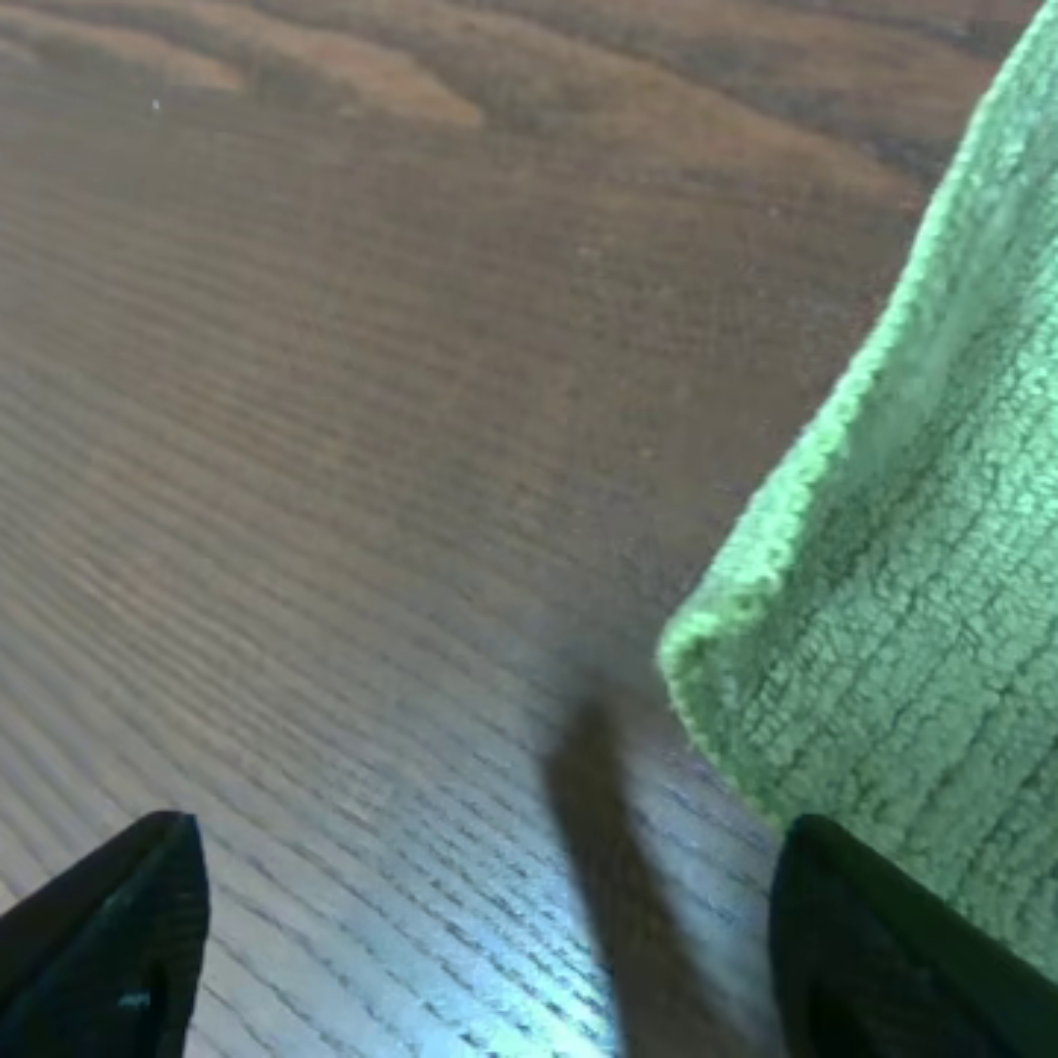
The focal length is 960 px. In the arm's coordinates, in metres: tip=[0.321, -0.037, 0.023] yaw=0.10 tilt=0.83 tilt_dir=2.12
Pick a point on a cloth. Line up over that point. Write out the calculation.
Cloth: pixel (1038, 636)
Spot straight below the gripper: (589, 849)
Gap right in the picture ≈ 0.056 m
Gap up in the picture ≈ 0.025 m
Picture right, in the arm's axes = (cos(yaw), sin(yaw)) = (cos(0.10), sin(0.10)) = (0.995, 0.100)
Picture up, in the arm's axes = (-sin(yaw), cos(yaw)) = (-0.100, 0.995)
Move = gap right * picture right + gap up * picture up = 0.056 * (0.995, 0.100) + 0.025 * (-0.100, 0.995) = (0.053, 0.030) m
Goal = tip + move = (0.321, -0.037) + (0.053, 0.030) = (0.374, -0.007) m
Distance to move = sqrt(0.053^2 + 0.030^2) = 0.061 m
Lined up before the move (within 0.02 m)? 0.061 >= 0.02, so no
